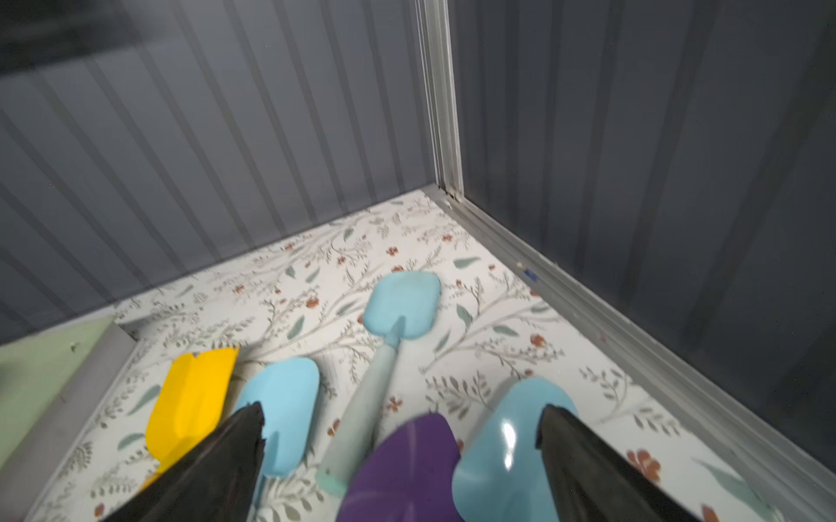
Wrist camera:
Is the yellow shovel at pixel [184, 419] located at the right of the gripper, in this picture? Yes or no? no
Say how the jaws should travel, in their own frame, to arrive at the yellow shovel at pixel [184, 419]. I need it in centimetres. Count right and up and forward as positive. [-18.9, -13.9, 10.0]
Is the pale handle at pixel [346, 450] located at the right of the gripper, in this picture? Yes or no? no
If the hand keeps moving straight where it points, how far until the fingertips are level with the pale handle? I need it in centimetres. 5.8
